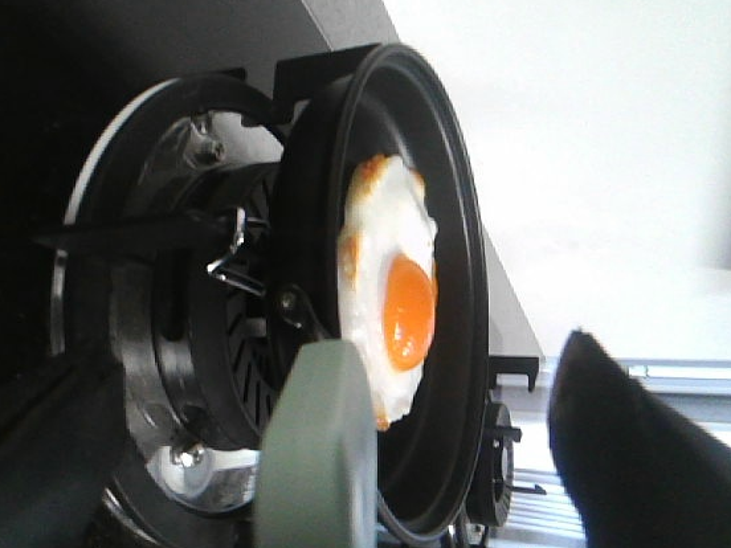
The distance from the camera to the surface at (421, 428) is 27.9 centimeters.
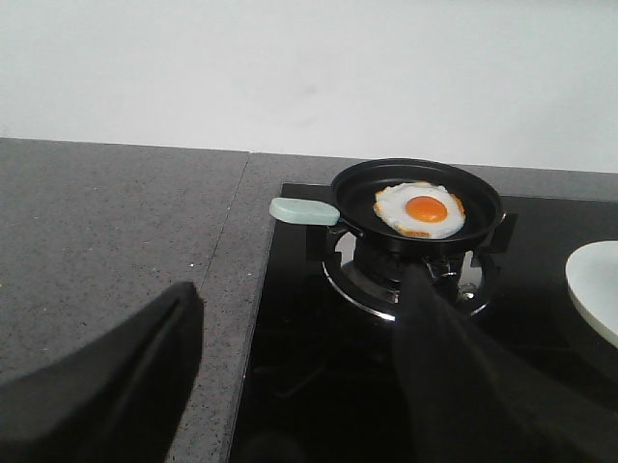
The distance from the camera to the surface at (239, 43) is 65.1 centimeters.
